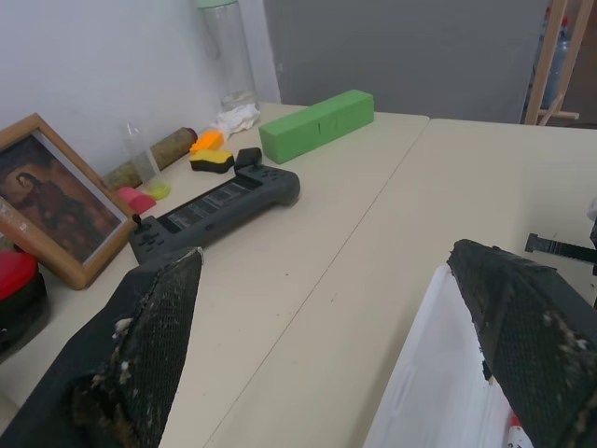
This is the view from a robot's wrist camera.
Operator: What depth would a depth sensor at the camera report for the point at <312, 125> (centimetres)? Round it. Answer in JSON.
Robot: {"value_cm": 57}
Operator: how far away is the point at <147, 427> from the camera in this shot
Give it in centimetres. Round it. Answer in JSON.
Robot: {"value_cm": 7}
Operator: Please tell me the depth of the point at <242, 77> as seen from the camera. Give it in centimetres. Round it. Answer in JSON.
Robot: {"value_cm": 70}
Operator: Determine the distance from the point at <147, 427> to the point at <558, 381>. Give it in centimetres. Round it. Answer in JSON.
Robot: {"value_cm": 7}
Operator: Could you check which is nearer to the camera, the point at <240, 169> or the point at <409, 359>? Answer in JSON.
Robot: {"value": "point at <409, 359>"}
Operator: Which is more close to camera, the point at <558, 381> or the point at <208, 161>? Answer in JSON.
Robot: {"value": "point at <558, 381>"}
